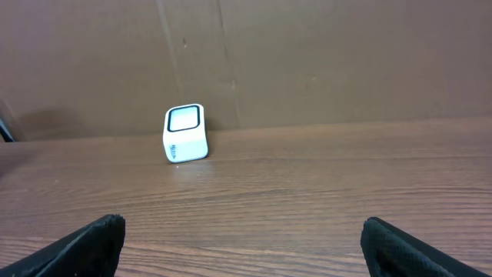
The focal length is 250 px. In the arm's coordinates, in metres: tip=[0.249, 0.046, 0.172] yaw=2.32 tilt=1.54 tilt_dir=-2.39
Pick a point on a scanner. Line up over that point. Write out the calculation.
Scanner: at (185, 133)
Going straight down, the gripper lands: below the picture
Error right in the picture ~ -0.139 m
Error up in the picture ~ 0.387 m
Picture right, in the arm's axes = (cos(yaw), sin(yaw)) = (cos(2.32), sin(2.32)) = (-0.681, 0.732)
Picture up, in the arm's axes = (-sin(yaw), cos(yaw)) = (-0.732, -0.681)
Move = error right * picture right + error up * picture up = -0.139 * (-0.681, 0.732) + 0.387 * (-0.732, -0.681) = (-0.189, -0.365) m
New position = tip + move = (0.249, 0.046) + (-0.189, -0.365) = (0.060, -0.319) m
Distance to move = sqrt((-0.189)**2 + (-0.365)**2) = 0.411 m
Already lined up (within 0.02 m)? 0.411 >= 0.02, so no
